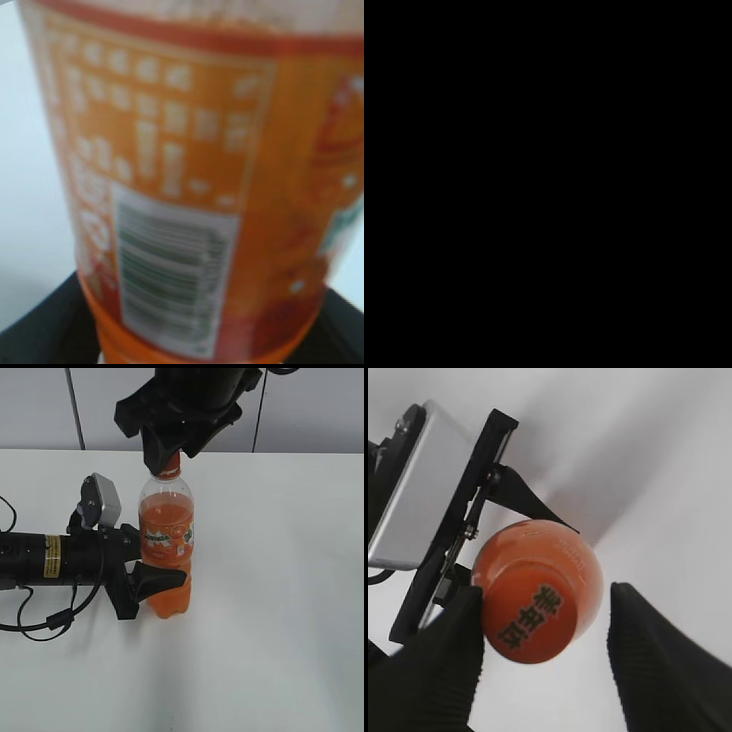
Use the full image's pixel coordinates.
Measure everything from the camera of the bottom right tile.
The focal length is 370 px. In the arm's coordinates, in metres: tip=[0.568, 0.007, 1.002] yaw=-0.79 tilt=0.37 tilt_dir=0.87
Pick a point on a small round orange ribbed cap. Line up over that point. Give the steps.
Small round orange ribbed cap: at (536, 591)
Going straight down, the gripper lands at: (547, 613)
Gap right in the picture ≈ -0.004 m
Gap up in the picture ≈ 0.011 m
Picture right, in the arm's axes = (cos(yaw), sin(yaw)) = (cos(-0.79), sin(-0.79)) = (0.704, -0.710)
Picture up, in the arm's axes = (-sin(yaw), cos(yaw)) = (0.710, 0.704)
Move = gap right × picture right + gap up × picture up = -0.004 × (0.704, -0.710) + 0.011 × (0.710, 0.704) = (0.005, 0.011) m
Target = tip + move = (0.568, 0.007) + (0.005, 0.011) = (0.573, 0.018) m
Distance to move = √(0.005² + 0.011²) = 0.012 m
Lined up before moving (within 0.02 m)? 0.012 < 0.02, so yes
